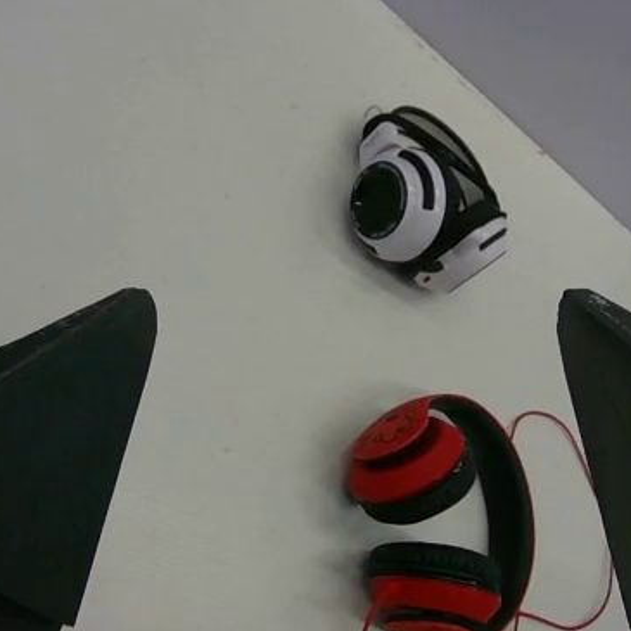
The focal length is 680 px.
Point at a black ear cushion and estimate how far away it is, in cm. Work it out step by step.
Location: (436, 560)
Edges: (368, 557), (498, 571)
Span in the image = sqrt((498 - 368)^2 + (571 - 557)^2) = 131 px
Real span ≈ 8.5 cm
Depth = focal length * real span / span in the image = 680 * 8.5 / 131 = 44.1 cm
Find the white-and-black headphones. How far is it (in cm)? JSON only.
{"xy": [424, 206], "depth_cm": 53.6}
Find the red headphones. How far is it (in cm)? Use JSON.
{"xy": [417, 462], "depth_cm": 44.2}
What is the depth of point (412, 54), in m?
0.78
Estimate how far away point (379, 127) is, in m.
0.61
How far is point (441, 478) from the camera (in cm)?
43.9
